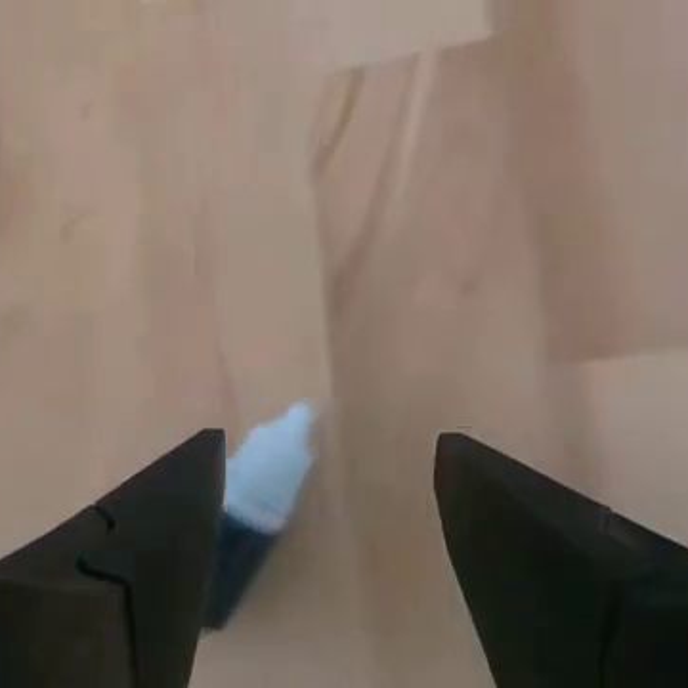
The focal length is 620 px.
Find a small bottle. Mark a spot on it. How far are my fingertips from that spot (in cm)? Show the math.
Where the fingertips would meet: pixel (343, 453), depth ≈ 10.9 cm
Small bottle: pixel (270, 465), depth ≈ 12.8 cm
Forward = object depth − fingertip depth = 12.8 − 10.9 = 1.9 cm
Right of the fingertips ≈ -1.3 cm
Down from the fingertips ≈ 0.6 cm
Total distance = √(forward² + right² + down²) = √(1.9² + (-1.3)² + 0.6²) = 2.4 cm
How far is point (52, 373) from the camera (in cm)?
16.0
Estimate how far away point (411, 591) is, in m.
0.131
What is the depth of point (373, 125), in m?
0.151
